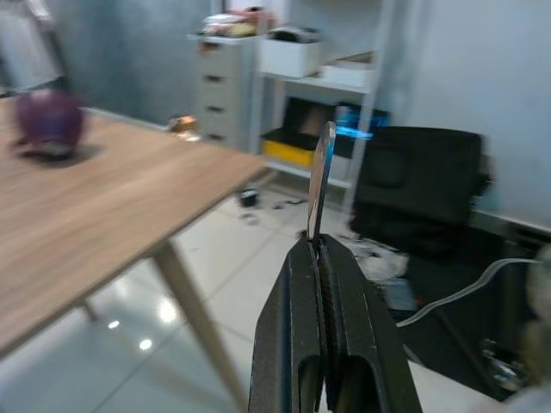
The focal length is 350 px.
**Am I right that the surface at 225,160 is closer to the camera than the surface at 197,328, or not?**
yep

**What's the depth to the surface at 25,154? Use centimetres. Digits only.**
54.0

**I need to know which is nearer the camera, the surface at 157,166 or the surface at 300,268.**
surface at 300,268

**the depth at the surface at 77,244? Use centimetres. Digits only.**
35.6

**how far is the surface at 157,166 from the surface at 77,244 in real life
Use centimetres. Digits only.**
18.6

